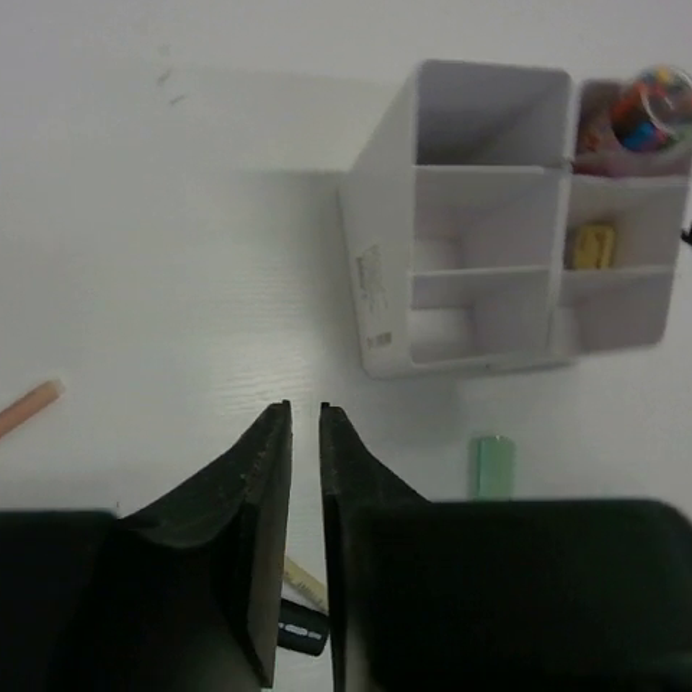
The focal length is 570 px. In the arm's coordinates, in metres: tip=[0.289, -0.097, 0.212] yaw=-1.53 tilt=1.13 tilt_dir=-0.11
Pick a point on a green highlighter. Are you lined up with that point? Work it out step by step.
Green highlighter: pixel (492, 453)
Going straight down, the gripper lands at: (213, 453)
Gap right in the image ≈ 0.191 m
Gap up in the image ≈ 0.001 m
Image right, in the arm's axes = (cos(yaw), sin(yaw)) = (cos(-1.53), sin(-1.53)) = (0.041, -0.999)
Image up, in the arm's axes = (-sin(yaw), cos(yaw)) = (0.999, 0.041)
Move = gap right * image right + gap up * image up = 0.191 * (0.041, -0.999) + 0.001 * (0.999, 0.041) = (0.009, -0.191) m
New position = tip + move = (0.289, -0.097) + (0.009, -0.191) = (0.298, -0.288) m
Length of the move = sqrt(0.009^2 + (-0.191)^2) = 0.191 m
Lined up (within 0.02 m)? 0.191 >= 0.02, so no
